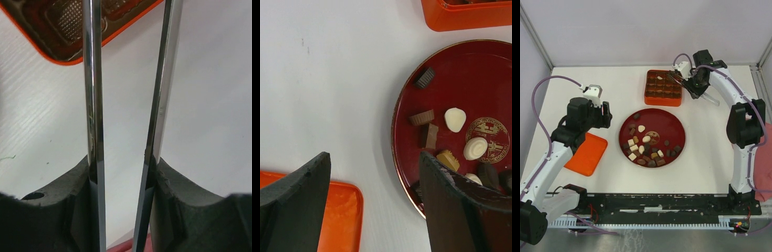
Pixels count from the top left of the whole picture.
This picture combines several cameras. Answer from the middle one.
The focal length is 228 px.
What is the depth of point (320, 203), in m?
0.12
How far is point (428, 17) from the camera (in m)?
0.35
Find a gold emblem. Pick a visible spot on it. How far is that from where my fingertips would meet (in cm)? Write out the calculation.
Where the fingertips would meet: at (374, 155), depth ≈ 14.9 cm
Gold emblem: at (488, 139), depth ≈ 33.9 cm
Ahead = object depth - fingertip depth = 33.9 - 14.9 = 19.0 cm
Right of the fingertips ≈ 16.8 cm
Down from the fingertips ≈ 0.0 cm
Total distance = sqrt(ahead^2 + right^2 + down^2) = sqrt(19.0^2 + 16.8^2 + 0.0^2) = 25.4 cm
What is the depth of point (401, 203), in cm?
31.6
